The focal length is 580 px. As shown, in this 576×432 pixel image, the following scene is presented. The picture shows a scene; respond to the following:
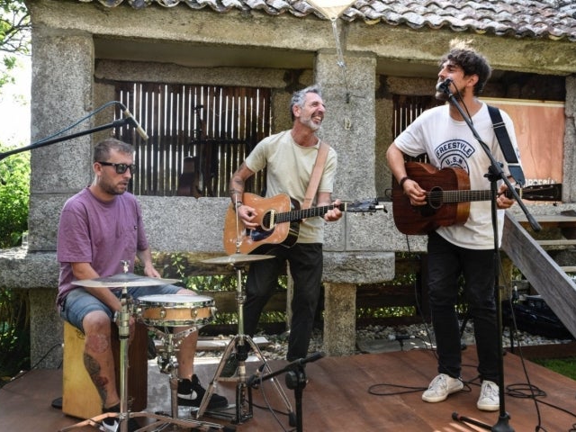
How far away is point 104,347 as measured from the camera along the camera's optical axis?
3.58 meters

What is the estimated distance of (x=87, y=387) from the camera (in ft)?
12.4

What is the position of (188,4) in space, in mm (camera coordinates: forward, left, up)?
(5449, 934, 1990)

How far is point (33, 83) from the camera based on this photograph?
5.40 metres

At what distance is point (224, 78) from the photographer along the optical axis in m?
7.29

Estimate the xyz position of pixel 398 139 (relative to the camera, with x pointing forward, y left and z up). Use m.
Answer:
(4.33, -0.82, 0.57)

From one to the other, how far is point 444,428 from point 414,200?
4.91ft

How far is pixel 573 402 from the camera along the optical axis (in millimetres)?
4154

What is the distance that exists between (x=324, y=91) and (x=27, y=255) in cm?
329

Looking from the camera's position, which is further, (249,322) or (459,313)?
(459,313)

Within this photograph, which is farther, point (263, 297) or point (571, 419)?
point (263, 297)

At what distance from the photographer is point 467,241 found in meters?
3.93

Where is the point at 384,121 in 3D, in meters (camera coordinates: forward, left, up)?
(7.78, -1.30, 1.27)

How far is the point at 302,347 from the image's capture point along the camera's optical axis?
4551mm

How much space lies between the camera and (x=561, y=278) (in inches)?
184

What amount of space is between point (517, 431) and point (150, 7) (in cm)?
471

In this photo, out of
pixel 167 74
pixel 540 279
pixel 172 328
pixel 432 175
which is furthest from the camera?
pixel 167 74

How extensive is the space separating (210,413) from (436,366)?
7.44ft

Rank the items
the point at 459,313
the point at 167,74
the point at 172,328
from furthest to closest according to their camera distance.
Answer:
the point at 459,313 > the point at 167,74 > the point at 172,328

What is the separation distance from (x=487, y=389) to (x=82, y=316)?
2721 mm

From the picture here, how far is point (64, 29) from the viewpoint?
5.42 m

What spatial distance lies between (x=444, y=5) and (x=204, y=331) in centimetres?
526

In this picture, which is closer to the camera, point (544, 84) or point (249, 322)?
point (249, 322)
